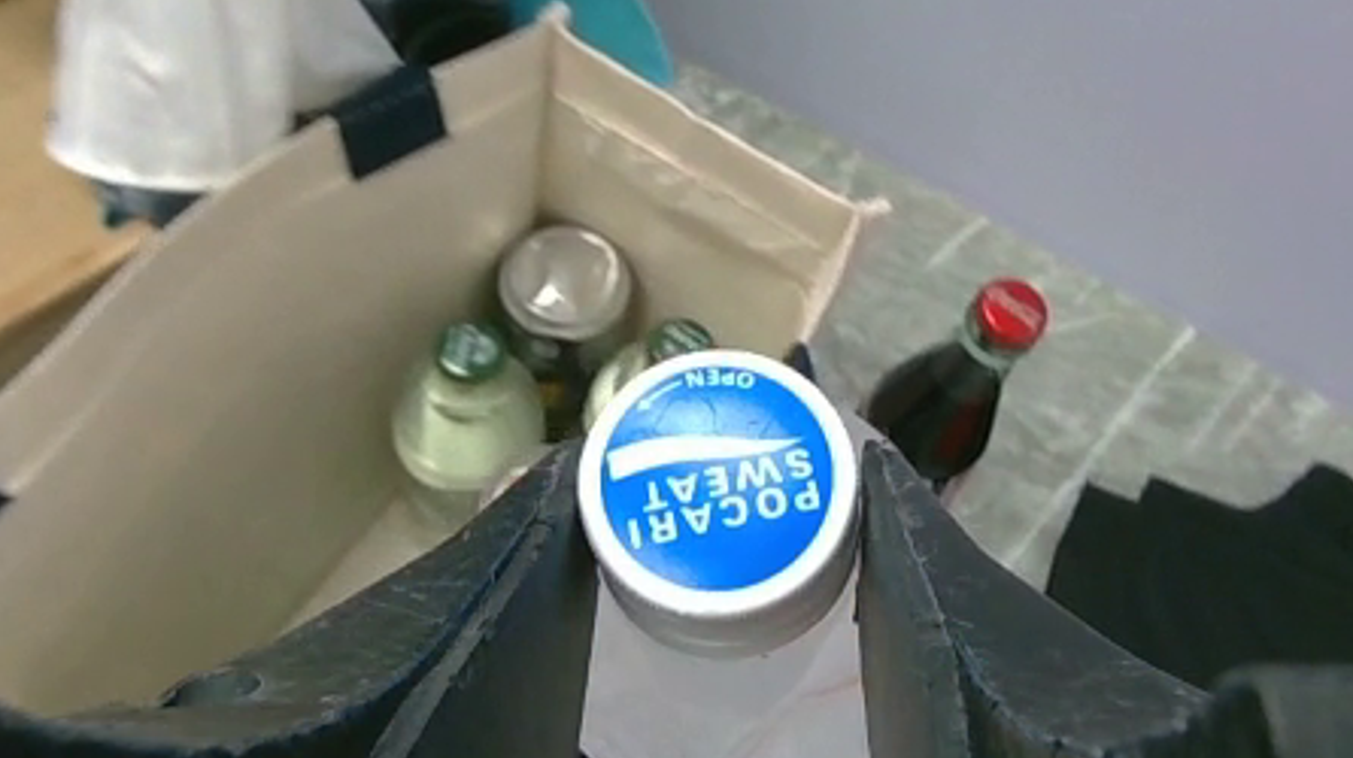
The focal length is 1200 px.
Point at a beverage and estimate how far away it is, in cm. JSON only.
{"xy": [465, 422], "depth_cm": 48.2}
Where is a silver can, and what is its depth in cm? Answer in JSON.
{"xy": [559, 277], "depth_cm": 50.7}
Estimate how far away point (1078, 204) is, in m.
0.734
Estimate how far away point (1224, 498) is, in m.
0.705
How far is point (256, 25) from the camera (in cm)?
37.2
